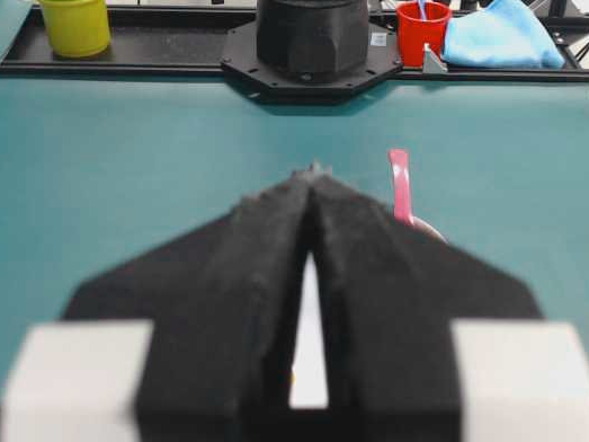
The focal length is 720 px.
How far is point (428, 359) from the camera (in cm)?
6.3
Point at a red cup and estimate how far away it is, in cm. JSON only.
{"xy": [424, 29], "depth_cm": 79.5}
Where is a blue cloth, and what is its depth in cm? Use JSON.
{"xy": [502, 35], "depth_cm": 84.0}
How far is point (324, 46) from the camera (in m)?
0.727
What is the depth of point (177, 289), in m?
0.073
